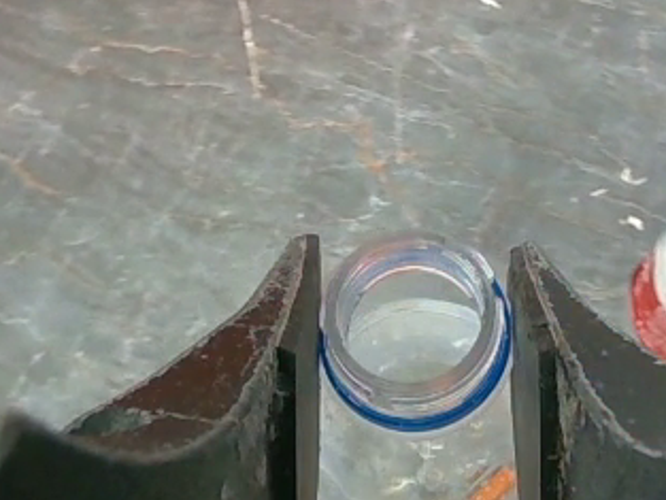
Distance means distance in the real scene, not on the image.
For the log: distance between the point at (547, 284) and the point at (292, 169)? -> ~32.7 cm
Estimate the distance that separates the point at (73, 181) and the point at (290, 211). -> ~11.9 cm
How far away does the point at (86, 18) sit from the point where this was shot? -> ~49.3 cm
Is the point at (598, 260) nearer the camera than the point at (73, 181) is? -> yep
